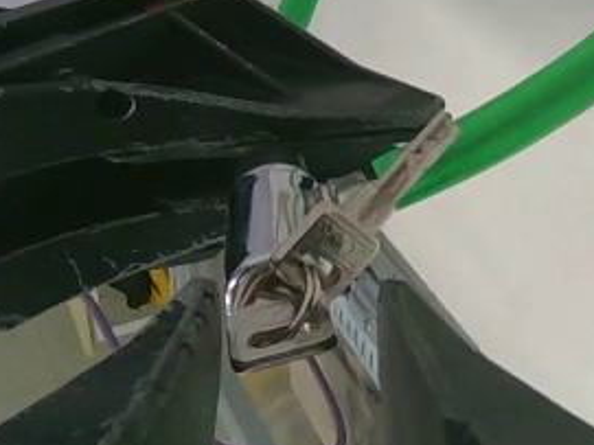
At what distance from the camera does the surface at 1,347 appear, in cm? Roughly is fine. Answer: The depth is 318 centimetres.
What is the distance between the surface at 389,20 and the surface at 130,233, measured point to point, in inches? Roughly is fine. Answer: Roughly 11 inches.
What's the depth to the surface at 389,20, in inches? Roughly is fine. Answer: Roughly 18 inches from the viewpoint.
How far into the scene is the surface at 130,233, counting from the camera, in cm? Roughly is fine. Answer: About 22 centimetres from the camera.
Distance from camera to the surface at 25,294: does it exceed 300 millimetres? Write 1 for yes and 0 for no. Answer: 0
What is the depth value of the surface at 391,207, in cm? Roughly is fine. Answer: Close to 18 centimetres.
